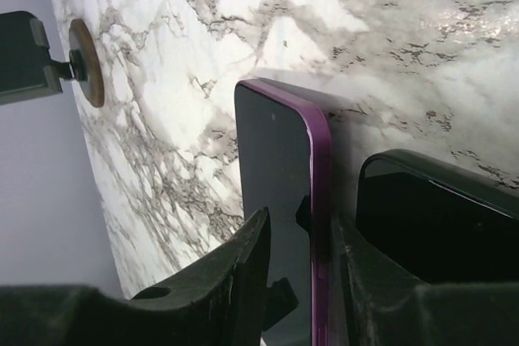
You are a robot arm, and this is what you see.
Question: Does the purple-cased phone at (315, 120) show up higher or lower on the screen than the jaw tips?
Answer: Higher.

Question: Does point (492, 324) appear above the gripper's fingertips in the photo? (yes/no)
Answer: No.

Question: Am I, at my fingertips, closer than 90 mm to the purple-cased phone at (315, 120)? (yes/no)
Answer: Yes.

